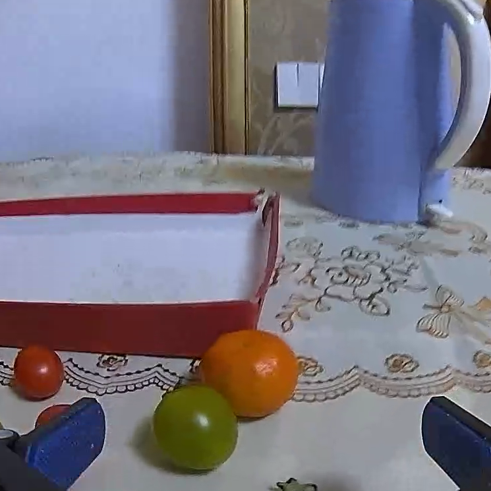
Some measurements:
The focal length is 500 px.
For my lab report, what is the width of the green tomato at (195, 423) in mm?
33 mm.

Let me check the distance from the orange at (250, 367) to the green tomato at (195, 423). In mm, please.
39 mm.

